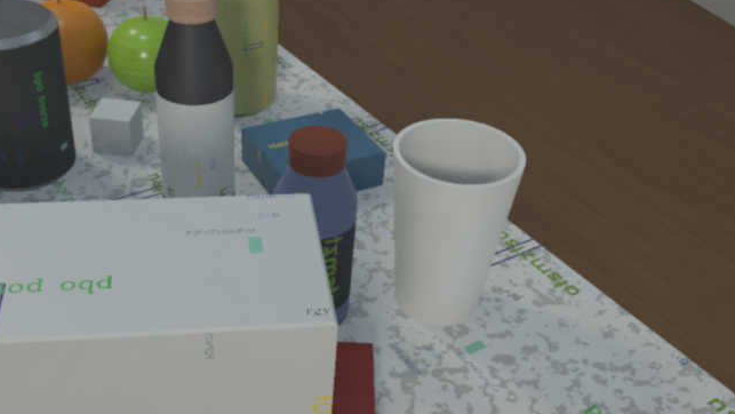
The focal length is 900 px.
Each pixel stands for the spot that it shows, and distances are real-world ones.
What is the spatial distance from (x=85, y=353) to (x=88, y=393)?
0.52 inches

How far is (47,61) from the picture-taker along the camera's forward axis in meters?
0.56

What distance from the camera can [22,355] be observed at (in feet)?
0.66

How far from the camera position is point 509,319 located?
0.53 meters

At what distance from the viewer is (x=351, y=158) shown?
0.61 m

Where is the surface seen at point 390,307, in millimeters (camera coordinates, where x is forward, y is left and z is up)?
(529, -13, -59)

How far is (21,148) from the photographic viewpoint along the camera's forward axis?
22.59 inches

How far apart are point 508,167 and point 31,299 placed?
0.33m

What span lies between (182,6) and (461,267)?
0.695ft

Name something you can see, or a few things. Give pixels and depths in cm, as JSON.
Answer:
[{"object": "cup", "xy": [449, 215], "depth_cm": 46.4}, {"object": "can", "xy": [8, 92], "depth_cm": 55.0}]

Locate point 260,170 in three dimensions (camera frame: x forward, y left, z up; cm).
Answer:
(61.8, 7.4, 2.5)

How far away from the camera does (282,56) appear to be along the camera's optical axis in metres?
0.79

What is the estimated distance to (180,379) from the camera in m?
0.21

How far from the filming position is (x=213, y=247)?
23.2cm

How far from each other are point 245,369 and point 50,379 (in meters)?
0.05
